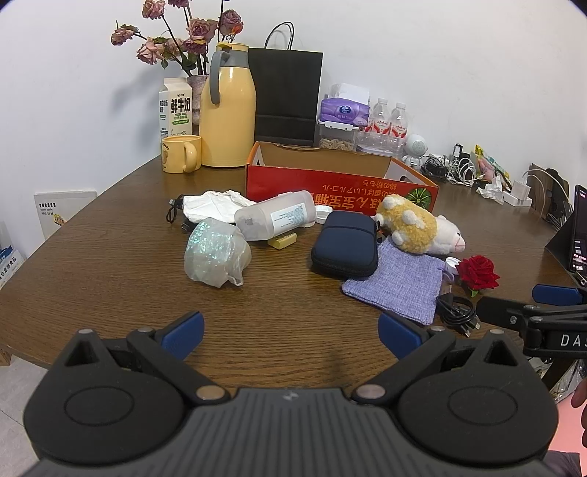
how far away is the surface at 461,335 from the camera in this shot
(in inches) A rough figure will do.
approx. 9 in
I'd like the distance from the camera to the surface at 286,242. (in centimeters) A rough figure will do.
approx. 33 cm
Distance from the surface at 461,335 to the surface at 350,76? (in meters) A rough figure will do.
approx. 0.82 m
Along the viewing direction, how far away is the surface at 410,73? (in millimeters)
approx. 729 mm
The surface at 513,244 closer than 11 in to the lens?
no
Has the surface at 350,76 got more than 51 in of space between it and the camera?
no
